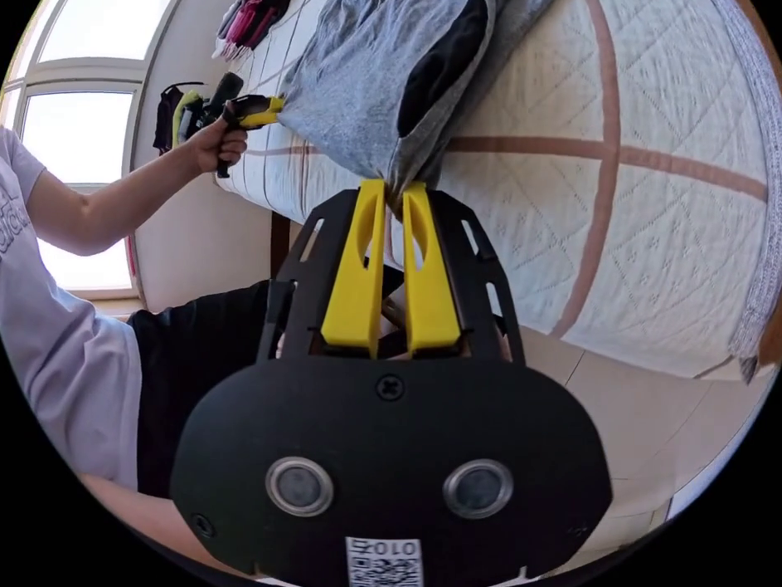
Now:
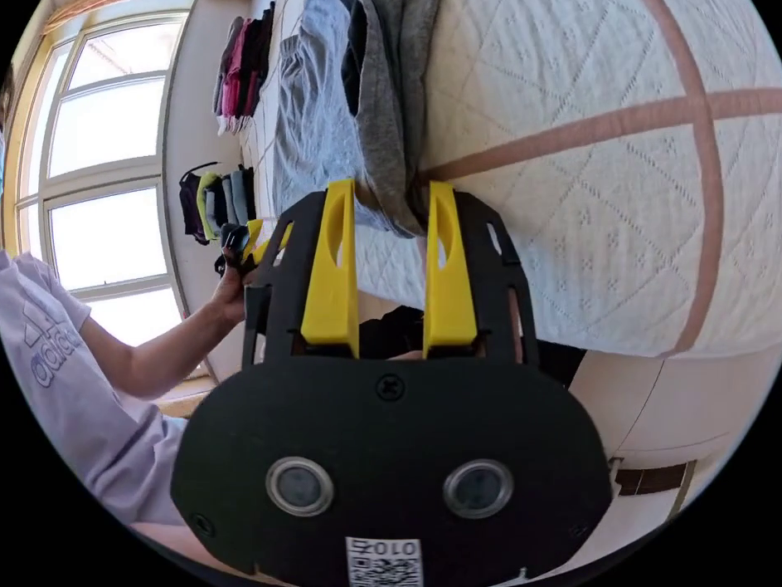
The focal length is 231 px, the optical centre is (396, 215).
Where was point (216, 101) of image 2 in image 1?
[225, 25]
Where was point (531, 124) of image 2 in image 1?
[488, 129]
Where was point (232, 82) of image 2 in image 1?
[248, 12]
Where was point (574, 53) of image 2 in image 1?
[533, 93]
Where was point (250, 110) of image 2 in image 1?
[254, 42]
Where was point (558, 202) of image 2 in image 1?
[490, 183]
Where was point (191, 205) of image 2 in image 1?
[167, 119]
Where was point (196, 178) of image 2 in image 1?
[179, 94]
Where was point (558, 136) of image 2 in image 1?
[503, 142]
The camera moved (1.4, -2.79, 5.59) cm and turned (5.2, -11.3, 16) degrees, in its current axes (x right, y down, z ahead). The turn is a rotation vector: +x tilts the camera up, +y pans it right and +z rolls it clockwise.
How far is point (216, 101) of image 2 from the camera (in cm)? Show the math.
Match in image 1: (225, 25)
Lens distortion: too large to triangulate
Depth ≈ 66.2 cm
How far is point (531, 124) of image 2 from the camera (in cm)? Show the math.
Match in image 1: (488, 129)
Lens distortion: too large to triangulate
Depth ≈ 11.1 cm
